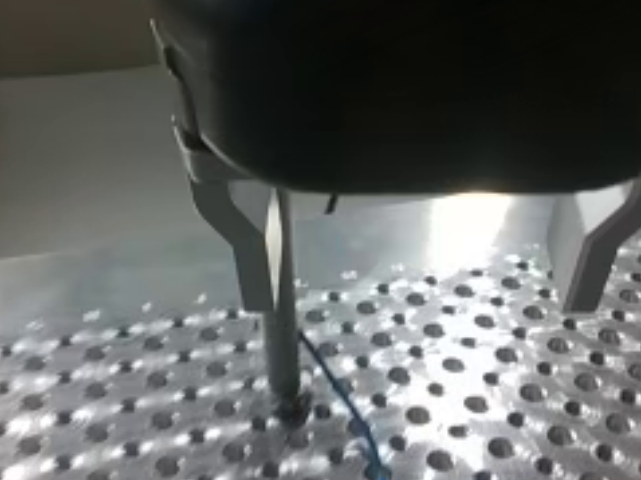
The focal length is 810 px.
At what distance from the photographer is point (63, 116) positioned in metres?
2.13

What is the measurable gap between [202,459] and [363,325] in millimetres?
81

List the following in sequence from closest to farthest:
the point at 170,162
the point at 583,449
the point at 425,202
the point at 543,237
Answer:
the point at 583,449, the point at 543,237, the point at 425,202, the point at 170,162

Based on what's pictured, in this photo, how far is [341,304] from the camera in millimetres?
311

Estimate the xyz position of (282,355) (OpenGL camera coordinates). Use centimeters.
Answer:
(-1.2, -3.6, -25.1)

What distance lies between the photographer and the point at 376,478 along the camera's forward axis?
24.0 cm

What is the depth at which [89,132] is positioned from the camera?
2053mm

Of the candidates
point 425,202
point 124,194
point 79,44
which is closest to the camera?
point 425,202

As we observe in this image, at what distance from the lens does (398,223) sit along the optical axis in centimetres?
35.8

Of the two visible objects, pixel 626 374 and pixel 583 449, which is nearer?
pixel 583 449

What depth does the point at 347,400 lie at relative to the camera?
268 mm

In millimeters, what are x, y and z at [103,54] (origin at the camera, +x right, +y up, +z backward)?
(-617, 526, -2374)

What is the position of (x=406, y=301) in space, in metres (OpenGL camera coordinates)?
(0.033, -0.024, -0.311)

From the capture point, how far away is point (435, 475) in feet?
0.79

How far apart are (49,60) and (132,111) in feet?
1.18

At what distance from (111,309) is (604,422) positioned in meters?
0.18

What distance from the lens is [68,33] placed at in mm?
2313

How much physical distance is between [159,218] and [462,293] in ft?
4.76

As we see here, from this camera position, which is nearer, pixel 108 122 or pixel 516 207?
pixel 516 207

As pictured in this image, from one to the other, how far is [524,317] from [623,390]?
4.7 centimetres

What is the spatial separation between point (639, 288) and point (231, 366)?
161 mm

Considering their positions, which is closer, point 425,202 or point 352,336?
point 352,336

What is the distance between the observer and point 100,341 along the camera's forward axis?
0.30 m
